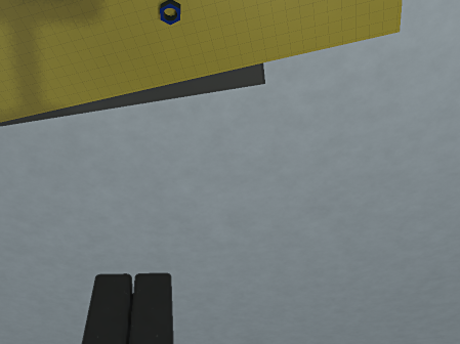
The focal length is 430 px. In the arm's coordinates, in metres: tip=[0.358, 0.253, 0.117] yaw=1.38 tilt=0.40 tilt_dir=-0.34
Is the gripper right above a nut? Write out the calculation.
Nut: at (170, 17)
Going straight down, the gripper lands at: (164, 9)
Offset right in the picture ~ 0.004 m
Offset up in the picture ~ -0.008 m
Picture right, in the arm's axes = (cos(yaw), sin(yaw)) = (cos(1.38), sin(1.38)) = (0.190, 0.982)
Picture up, in the arm's axes = (-sin(yaw), cos(yaw)) = (-0.982, 0.190)
Move = offset right * picture right + offset up * picture up = 0.004 * (0.190, 0.982) + (-0.008) * (-0.982, 0.190) = (0.009, 0.002) m
Target = tip + move = (0.358, 0.253) + (0.009, 0.002) = (0.367, 0.255) m
Distance to move = sqrt(0.009**2 + 0.002**2) = 0.009 m
Lined up (within 0.02 m)? 0.009 < 0.02, so yes
